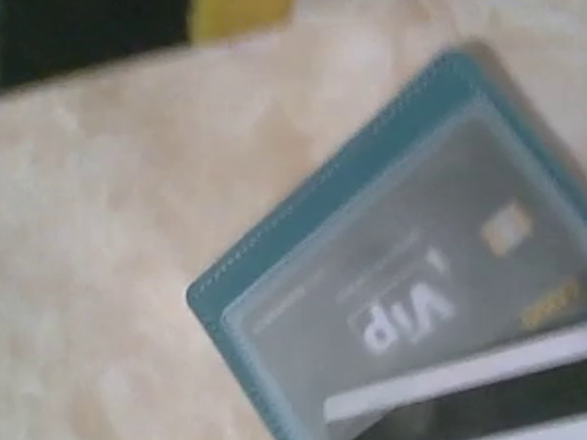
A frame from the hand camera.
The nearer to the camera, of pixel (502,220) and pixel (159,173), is pixel (502,220).
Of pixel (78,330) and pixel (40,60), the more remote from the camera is pixel (78,330).
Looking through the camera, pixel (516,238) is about 18.6cm away.
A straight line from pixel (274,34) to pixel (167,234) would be 7.1cm long.
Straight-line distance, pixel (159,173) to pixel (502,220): 11.7cm.
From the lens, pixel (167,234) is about 25.3cm away.
